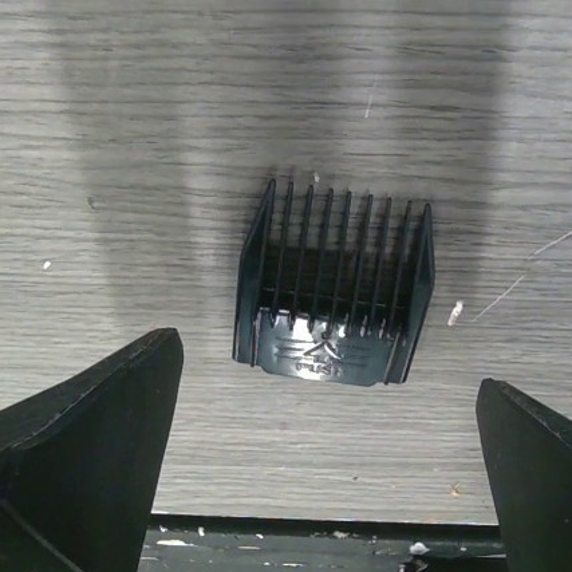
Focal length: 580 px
1. To get my fingers lined up with the small black comb guard, which way and how far do I move sideways? Reply in plain English.
I need to move sideways to line up with the small black comb guard, and the move is 0.4 centimetres right.
